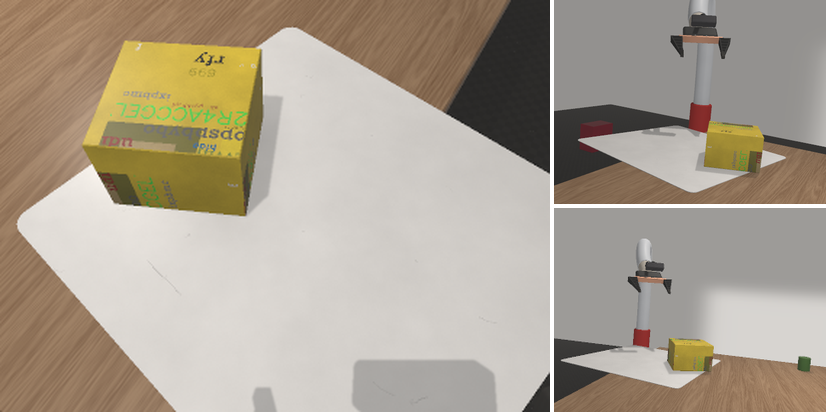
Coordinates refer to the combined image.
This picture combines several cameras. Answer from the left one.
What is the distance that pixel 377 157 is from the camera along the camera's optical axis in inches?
15.40

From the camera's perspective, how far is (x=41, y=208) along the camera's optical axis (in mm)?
361

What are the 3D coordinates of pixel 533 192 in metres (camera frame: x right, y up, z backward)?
(0.206, 0.009, -0.371)

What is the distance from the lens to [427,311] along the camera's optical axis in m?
0.313

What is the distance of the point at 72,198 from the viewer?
36.7cm

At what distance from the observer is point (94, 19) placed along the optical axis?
50.1 cm

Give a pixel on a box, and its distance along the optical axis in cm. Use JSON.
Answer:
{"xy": [179, 127], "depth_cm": 31.2}

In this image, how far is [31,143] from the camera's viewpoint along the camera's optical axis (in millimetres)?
403

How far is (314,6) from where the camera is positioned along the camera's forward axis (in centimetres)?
50.9

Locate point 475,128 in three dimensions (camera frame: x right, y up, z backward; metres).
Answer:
(0.721, 0.271, -1.690)

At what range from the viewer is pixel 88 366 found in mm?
290
